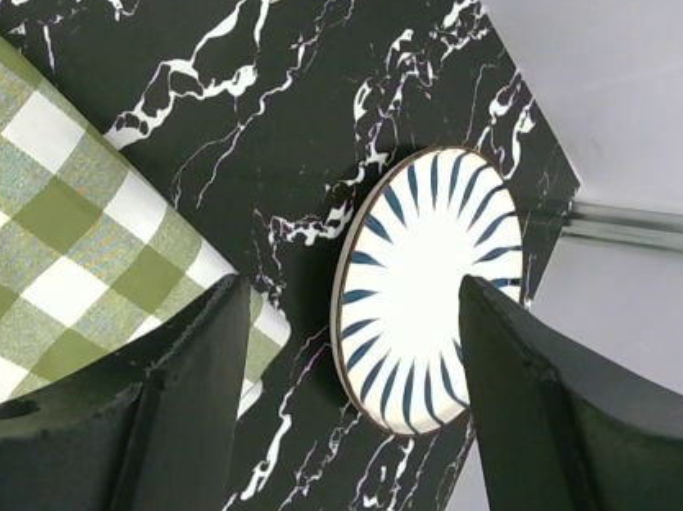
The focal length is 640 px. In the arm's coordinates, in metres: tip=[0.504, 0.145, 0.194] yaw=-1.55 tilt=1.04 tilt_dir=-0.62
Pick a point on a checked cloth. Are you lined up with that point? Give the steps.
Checked cloth: pixel (0, 248)
Spot straight below the gripper: (73, 227)
Error right in the image ≈ -0.025 m
Error up in the image ≈ -0.006 m
Image right, in the arm's axes = (cos(yaw), sin(yaw)) = (cos(-1.55), sin(-1.55)) = (0.021, -1.000)
Image up, in the arm's axes = (-sin(yaw), cos(yaw)) = (1.000, 0.021)
Move = error right × image right + error up × image up = -0.025 × (0.021, -1.000) + (-0.006) × (1.000, 0.021) = (-0.007, 0.025) m
Target = tip + move = (0.504, 0.145) + (-0.007, 0.025) = (0.497, 0.170) m
Length of the move = √((-0.007)² + 0.025²) = 0.026 m
Lined up (within 0.02 m)? 0.026 ≥ 0.02, so no
